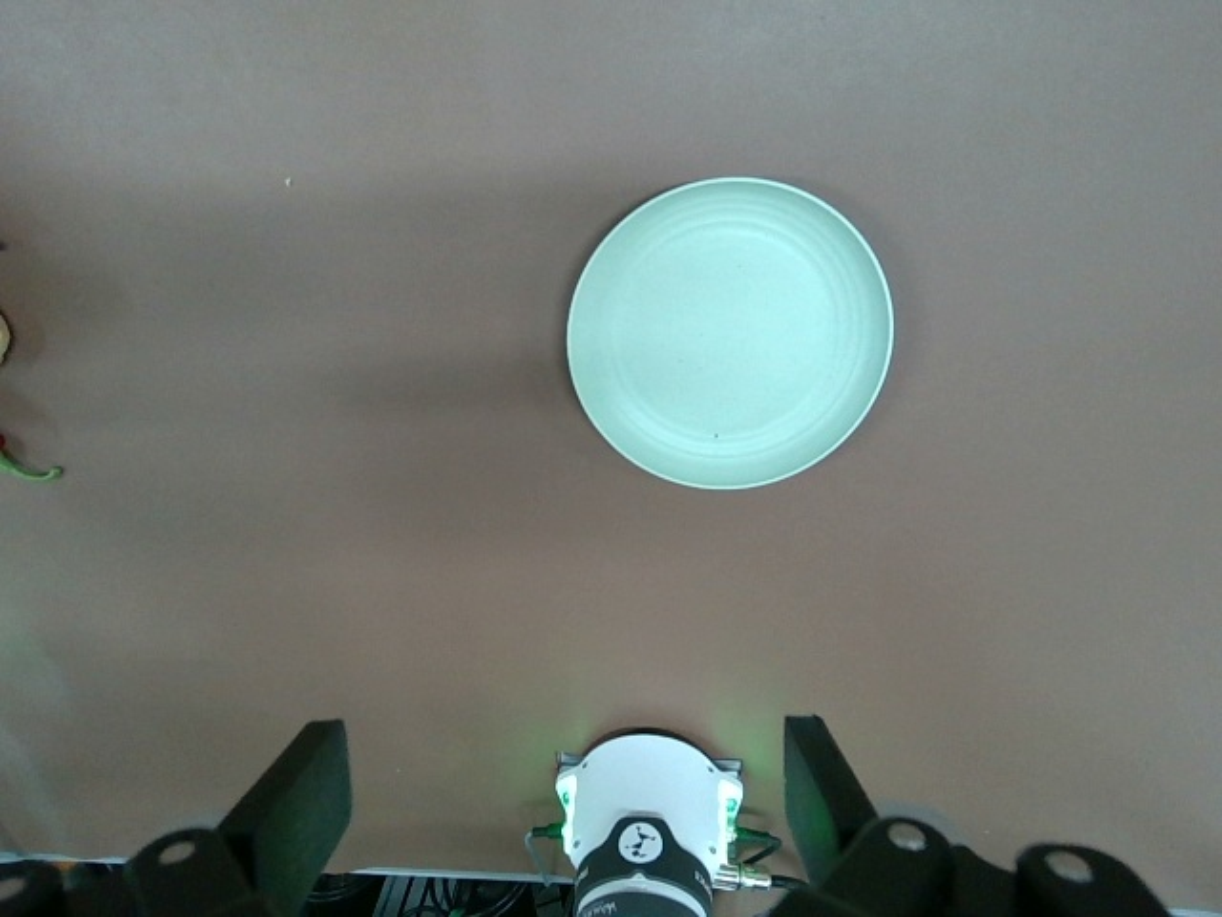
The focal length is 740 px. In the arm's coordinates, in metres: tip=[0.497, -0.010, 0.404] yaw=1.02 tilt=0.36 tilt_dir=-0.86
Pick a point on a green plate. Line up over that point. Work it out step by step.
Green plate: pixel (730, 331)
Spot straight below the gripper: (656, 294)
Offset right in the picture ≈ 0.053 m
Offset up in the picture ≈ -0.026 m
Picture right, in the arm's axes = (cos(yaw), sin(yaw)) = (cos(1.02), sin(1.02)) = (0.523, 0.852)
Picture up, in the arm's axes = (-sin(yaw), cos(yaw)) = (-0.852, 0.523)
Move = offset right · picture right + offset up · picture up = 0.053 · (0.523, 0.852) + (-0.026) · (-0.852, 0.523) = (0.050, 0.032) m
New position = tip + move = (0.497, -0.010) + (0.050, 0.032) = (0.547, 0.022) m
Distance to move = √(0.050² + 0.032²) = 0.059 m
Lined up already (within 0.02 m)? 0.059 ≥ 0.02, so no
